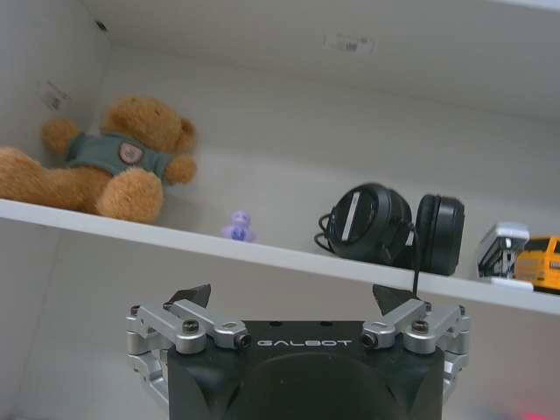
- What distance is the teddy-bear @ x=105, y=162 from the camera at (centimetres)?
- 45.9 centimetres
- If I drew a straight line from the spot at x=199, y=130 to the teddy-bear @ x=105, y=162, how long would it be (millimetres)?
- 191 millimetres
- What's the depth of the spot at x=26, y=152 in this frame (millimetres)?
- 467 millimetres
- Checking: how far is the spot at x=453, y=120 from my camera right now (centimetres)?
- 61.8 centimetres
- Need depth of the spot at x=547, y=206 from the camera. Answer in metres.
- 0.596 metres
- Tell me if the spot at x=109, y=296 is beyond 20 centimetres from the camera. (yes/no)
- yes
